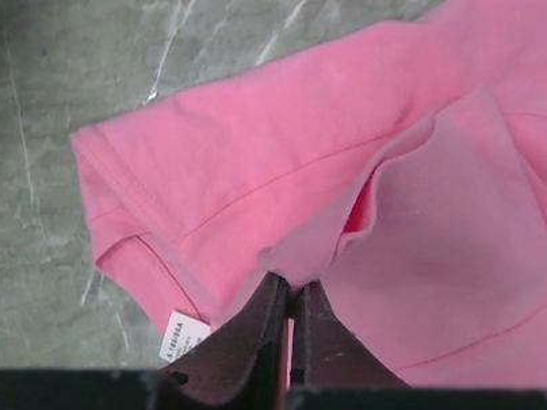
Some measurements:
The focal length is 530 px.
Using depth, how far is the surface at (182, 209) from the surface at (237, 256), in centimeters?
3.6cm
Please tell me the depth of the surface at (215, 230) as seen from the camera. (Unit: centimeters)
26.4cm
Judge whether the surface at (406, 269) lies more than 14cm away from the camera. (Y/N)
Y
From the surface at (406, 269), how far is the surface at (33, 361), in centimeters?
20.9cm
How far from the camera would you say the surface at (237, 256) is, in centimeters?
26.6cm
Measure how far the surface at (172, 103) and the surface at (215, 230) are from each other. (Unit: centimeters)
6.5cm
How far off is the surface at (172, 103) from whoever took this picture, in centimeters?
26.1cm
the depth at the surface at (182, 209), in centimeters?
26.2cm
